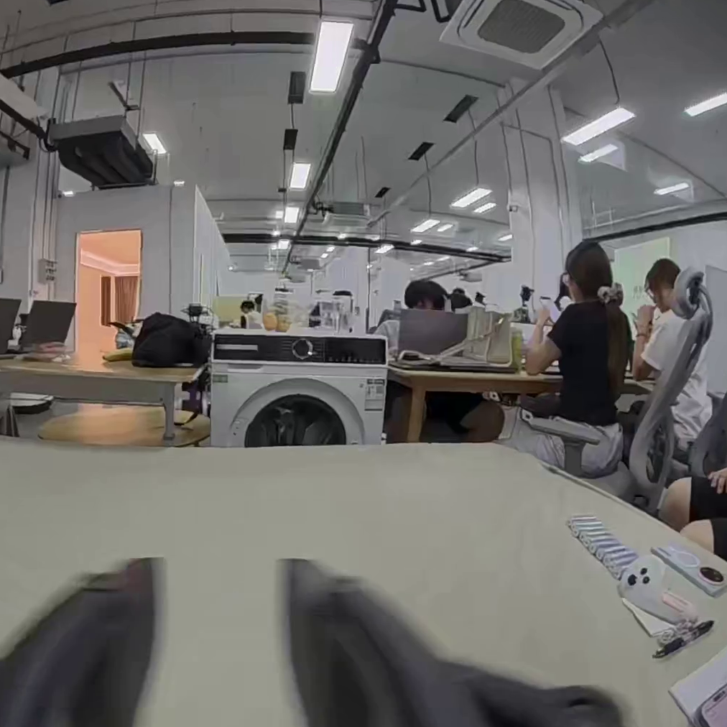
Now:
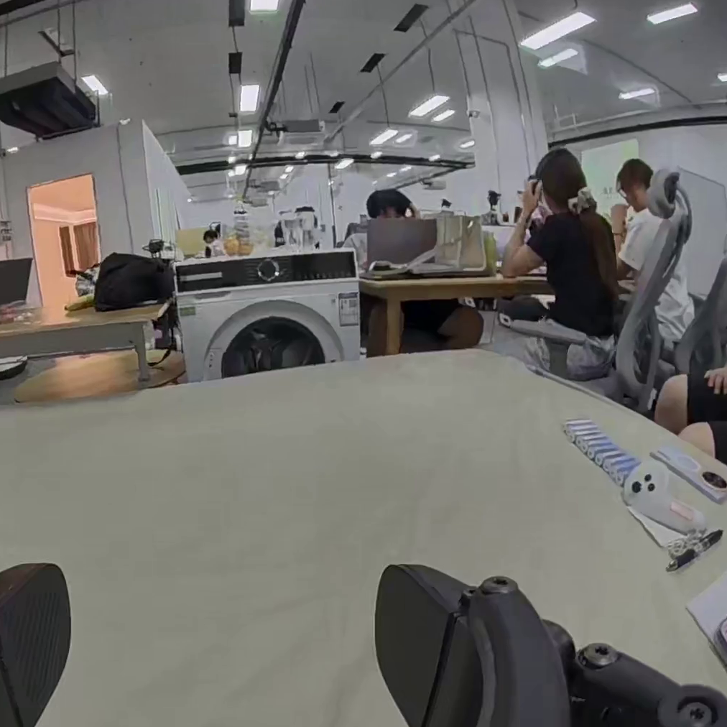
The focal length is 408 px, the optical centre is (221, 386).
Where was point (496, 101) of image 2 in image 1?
[536, 196]
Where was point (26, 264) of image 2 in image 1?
[70, 308]
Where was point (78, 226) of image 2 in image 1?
[120, 278]
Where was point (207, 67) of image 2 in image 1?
[263, 140]
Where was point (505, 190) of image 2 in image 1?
[538, 286]
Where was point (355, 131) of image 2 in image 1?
[398, 217]
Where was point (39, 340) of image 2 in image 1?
[72, 384]
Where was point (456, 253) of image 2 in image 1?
[484, 349]
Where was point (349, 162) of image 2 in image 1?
[389, 248]
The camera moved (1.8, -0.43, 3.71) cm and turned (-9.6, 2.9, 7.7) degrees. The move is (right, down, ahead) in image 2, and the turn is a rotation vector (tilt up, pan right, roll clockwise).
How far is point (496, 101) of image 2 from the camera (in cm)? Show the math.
Match in image 1: (536, 196)
Lens distortion: too large to triangulate
Estimated depth ≈ 416.8 cm
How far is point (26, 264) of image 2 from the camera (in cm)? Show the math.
Match in image 1: (70, 308)
Lens distortion: too large to triangulate
Estimated depth ≈ 152.4 cm
